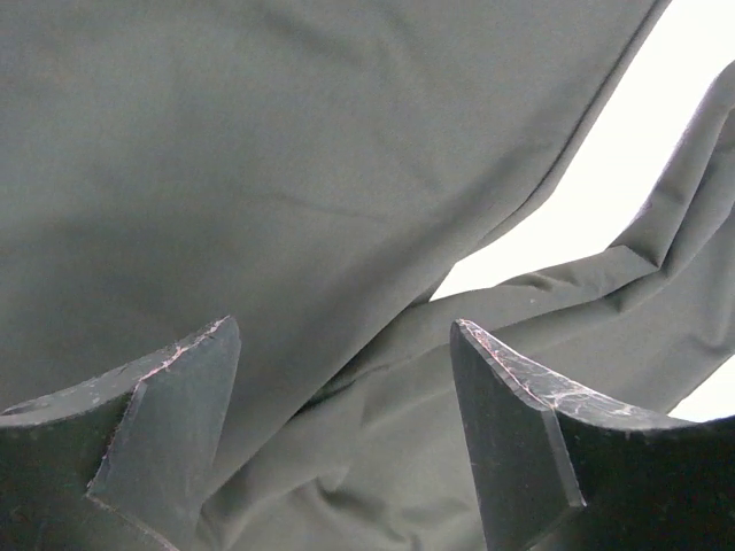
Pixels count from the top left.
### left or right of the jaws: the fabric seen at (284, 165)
left

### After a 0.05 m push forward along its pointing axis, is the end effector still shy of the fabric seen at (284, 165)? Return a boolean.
True

